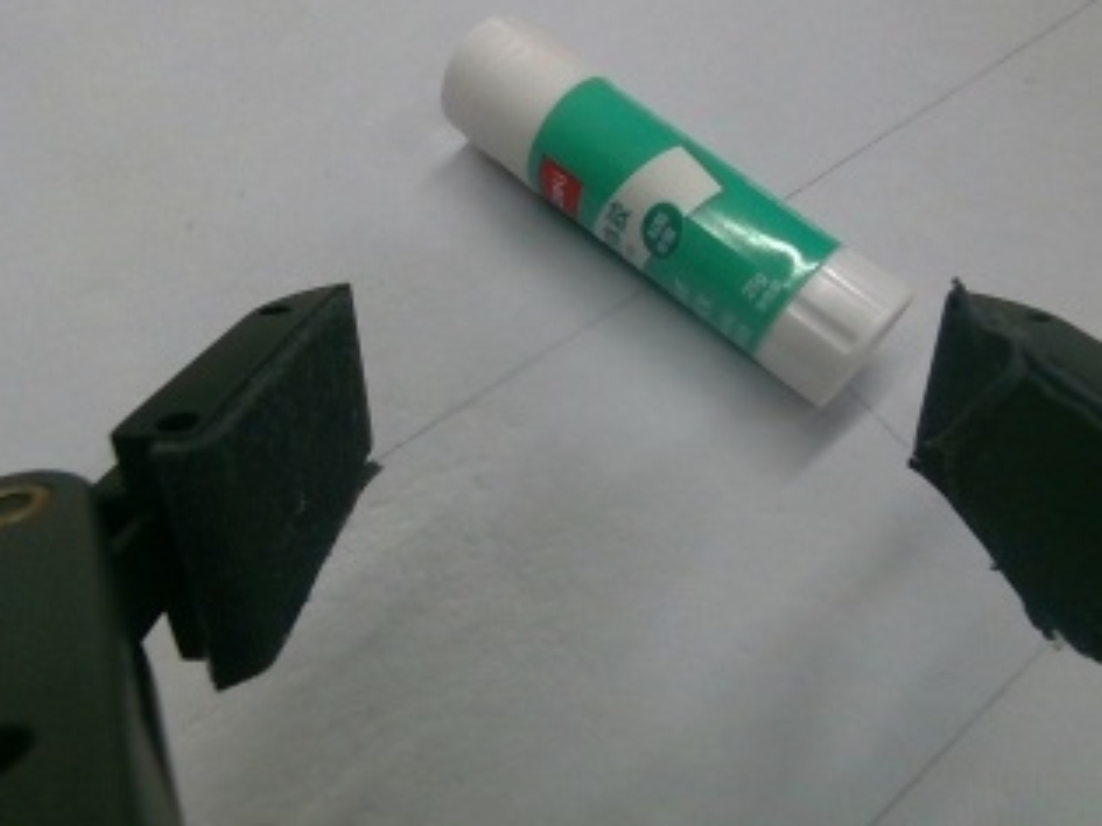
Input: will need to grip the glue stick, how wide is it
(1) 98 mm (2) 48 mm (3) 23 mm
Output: 3
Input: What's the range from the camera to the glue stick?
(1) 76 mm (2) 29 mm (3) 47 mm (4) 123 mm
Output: 4
